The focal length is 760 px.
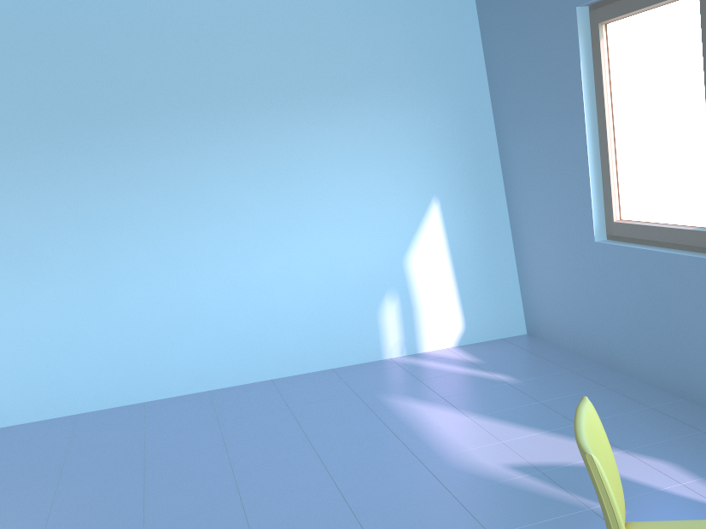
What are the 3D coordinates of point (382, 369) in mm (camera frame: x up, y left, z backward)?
(-650, -181, -4733)

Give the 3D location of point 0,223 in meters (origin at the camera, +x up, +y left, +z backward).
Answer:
(0.24, 2.02, -4.35)

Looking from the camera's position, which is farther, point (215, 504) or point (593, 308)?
point (593, 308)

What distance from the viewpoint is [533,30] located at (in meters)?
4.42

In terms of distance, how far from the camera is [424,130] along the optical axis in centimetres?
498

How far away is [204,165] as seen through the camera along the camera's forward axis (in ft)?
15.2

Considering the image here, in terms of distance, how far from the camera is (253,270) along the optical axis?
4.69 meters

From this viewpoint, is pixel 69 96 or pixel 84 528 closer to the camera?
pixel 84 528

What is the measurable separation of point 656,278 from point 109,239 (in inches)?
120

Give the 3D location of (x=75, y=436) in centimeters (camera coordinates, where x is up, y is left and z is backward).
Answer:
(-94, 151, -418)

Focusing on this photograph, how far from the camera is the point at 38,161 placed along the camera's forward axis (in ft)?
14.4

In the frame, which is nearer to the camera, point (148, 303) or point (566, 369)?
point (566, 369)

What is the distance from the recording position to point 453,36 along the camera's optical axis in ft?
16.5

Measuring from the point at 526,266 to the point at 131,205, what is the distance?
2.53m

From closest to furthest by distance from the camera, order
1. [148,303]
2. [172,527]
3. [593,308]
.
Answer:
1. [172,527]
2. [593,308]
3. [148,303]

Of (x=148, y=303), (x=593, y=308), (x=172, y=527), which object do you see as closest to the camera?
(x=172, y=527)

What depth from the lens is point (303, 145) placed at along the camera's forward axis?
478 cm

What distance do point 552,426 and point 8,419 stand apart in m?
3.11

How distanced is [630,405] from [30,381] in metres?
3.34

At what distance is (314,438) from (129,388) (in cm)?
148

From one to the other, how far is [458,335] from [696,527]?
322 centimetres

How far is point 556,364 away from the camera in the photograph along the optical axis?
4.40 metres

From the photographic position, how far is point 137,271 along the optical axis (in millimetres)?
4547
